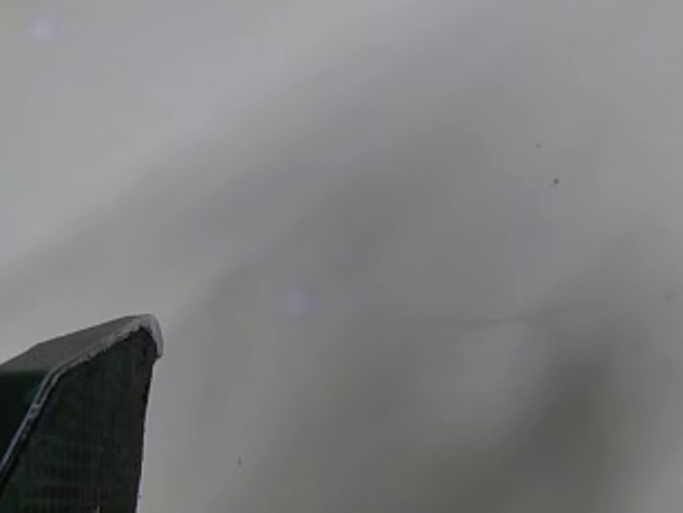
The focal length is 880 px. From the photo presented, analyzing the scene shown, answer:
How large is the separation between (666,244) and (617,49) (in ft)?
0.190

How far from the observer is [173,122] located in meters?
0.216

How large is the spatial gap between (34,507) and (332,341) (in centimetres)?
12.7

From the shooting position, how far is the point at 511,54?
230mm

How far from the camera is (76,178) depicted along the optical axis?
0.685 feet

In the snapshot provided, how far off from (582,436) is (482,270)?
0.145ft

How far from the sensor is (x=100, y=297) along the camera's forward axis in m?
0.195

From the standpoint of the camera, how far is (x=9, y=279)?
0.199 metres

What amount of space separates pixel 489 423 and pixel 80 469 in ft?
0.404

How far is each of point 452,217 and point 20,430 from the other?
150 mm

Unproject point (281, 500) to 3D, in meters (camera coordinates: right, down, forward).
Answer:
(-0.012, 0.050, 0.178)

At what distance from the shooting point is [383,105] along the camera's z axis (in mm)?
222

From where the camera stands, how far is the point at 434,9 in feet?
0.775

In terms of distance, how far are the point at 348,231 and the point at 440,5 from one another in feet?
0.242

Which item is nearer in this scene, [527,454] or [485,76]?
[527,454]

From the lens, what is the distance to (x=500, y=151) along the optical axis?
0.711ft

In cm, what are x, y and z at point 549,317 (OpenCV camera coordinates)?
(4.7, 1.4, 19.7)

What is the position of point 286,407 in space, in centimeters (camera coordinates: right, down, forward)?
(-1.2, 3.3, 18.6)

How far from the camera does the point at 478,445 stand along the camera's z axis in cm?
18.3

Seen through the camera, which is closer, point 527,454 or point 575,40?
point 527,454

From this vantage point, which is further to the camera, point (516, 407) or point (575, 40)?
point (575, 40)
